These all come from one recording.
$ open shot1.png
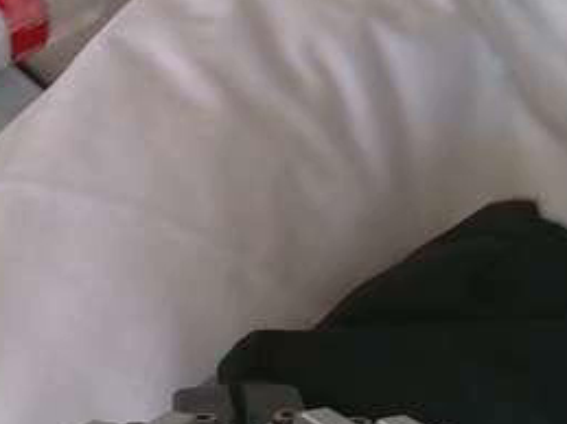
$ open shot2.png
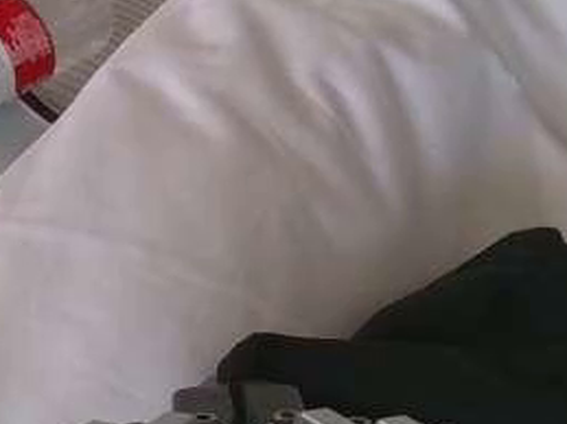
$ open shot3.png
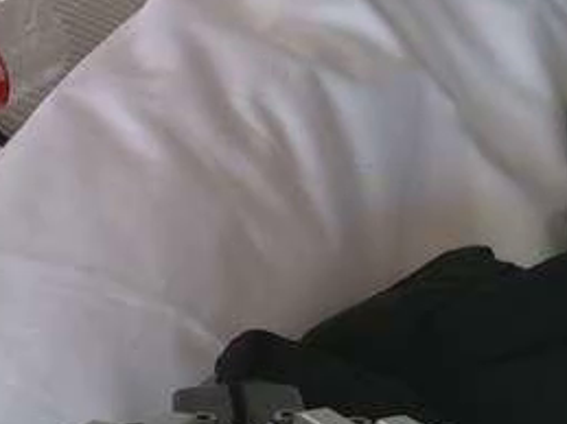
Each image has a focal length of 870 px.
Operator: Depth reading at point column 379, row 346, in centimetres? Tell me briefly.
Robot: 27.1 cm from the camera.
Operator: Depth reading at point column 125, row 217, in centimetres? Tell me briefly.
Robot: 28.6 cm, roughly.
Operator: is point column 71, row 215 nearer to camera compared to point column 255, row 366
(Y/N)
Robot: N
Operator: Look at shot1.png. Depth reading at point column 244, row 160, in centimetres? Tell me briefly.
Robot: Looks like 29.7 cm.
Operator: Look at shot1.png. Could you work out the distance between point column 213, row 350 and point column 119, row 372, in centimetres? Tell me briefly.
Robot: Around 2.7 cm.
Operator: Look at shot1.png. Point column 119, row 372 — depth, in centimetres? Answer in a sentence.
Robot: The camera is 22.7 cm from point column 119, row 372.
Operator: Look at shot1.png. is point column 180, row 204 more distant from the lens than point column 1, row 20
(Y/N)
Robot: N
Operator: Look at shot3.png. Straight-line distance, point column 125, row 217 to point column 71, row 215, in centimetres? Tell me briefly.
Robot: Approximately 1.8 cm.
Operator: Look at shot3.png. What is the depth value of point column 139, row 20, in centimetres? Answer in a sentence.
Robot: The camera is 44.1 cm from point column 139, row 20.
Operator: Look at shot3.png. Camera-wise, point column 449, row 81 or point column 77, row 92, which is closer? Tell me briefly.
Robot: Point column 77, row 92, I think.
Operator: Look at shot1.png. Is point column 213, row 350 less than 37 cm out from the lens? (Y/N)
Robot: Y
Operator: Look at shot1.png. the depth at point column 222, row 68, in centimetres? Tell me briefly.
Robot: Looks like 33.4 cm.
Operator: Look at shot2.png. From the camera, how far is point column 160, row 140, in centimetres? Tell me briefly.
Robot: Maybe 30.1 cm.
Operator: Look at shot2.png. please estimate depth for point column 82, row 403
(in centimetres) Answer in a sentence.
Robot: The depth is 22.1 cm.
